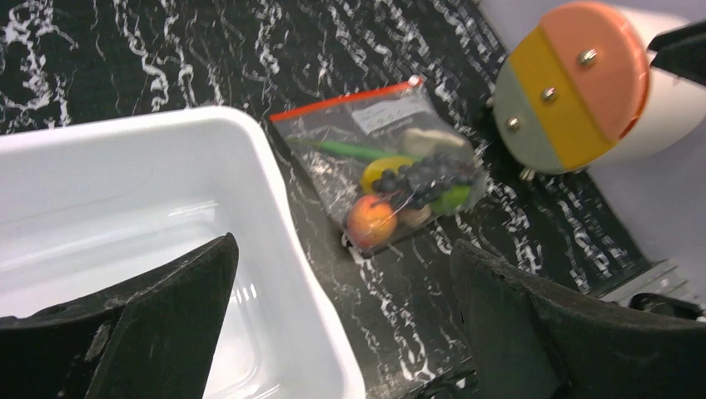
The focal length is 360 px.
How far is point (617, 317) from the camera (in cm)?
7.1
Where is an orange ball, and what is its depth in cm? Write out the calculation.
Pixel: (371, 226)
Edge pixels: (356, 244), (385, 201)
Apparent span = √((385 - 356)² + (244 - 201)²) = 52 px
Real span ≈ 6.5 cm
Distance = focal length × real span / apparent span = 360 × 6.5 / 52 = 45.0 cm
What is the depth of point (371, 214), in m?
0.449
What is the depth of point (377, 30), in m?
0.682
